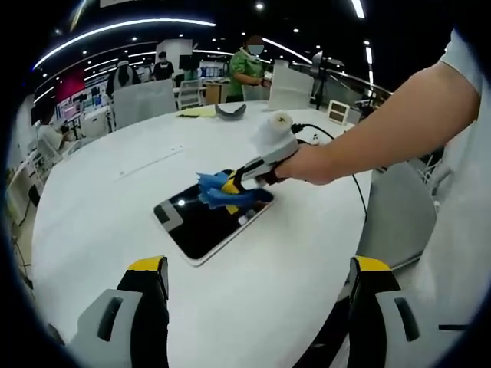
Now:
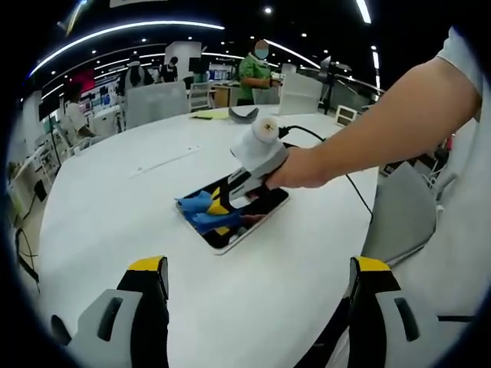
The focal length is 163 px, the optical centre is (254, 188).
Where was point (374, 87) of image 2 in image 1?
[367, 82]
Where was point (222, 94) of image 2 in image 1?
[213, 91]
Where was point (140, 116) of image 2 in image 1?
[129, 116]
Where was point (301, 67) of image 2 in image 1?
[294, 62]
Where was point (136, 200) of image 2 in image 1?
[120, 204]
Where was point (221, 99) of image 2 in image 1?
[212, 96]
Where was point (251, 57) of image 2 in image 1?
[243, 52]
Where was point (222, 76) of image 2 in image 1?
[214, 73]
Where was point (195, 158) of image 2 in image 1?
[180, 157]
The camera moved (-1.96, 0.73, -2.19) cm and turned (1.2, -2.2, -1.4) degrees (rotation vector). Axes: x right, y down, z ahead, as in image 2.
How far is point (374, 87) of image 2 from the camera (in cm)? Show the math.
Match in image 1: (367, 82)
Lens distortion: too large to triangulate
Depth by eye ≈ 397.6 cm
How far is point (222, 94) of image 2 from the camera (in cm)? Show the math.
Match in image 1: (213, 91)
Lens distortion: too large to triangulate
Depth by eye ≈ 426.6 cm
